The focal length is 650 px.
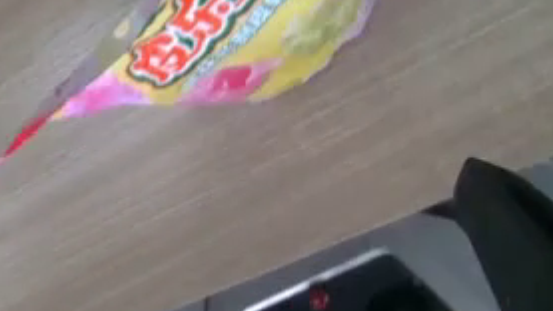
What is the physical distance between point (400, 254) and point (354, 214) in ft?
2.11

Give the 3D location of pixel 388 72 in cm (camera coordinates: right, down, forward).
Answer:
(6.2, -4.7, 40.3)

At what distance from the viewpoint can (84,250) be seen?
48.1 cm

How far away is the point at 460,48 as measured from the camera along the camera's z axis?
0.39m

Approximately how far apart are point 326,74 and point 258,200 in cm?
9.1

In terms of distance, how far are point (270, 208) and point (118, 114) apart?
0.13 m

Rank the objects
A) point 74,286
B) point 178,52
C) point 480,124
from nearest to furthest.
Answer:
point 178,52 → point 480,124 → point 74,286

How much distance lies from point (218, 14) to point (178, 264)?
228 mm

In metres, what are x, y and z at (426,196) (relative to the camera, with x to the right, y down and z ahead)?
(0.086, 0.026, 0.408)

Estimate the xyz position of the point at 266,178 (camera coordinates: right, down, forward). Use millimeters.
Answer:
(-7, 16, 432)

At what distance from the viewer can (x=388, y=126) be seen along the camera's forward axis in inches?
16.04

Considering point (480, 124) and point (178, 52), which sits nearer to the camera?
point (178, 52)

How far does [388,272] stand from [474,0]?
2.131 feet

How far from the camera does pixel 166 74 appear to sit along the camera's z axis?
0.30 metres

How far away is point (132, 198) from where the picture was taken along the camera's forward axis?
462 millimetres

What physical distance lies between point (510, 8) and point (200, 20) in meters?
0.18

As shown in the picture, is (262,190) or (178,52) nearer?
(178,52)

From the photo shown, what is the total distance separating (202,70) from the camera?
31.6 centimetres

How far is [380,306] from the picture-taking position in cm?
97.6

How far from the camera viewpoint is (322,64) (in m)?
0.40

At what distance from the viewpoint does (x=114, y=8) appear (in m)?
0.44

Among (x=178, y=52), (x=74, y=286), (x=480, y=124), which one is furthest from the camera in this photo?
(x=74, y=286)
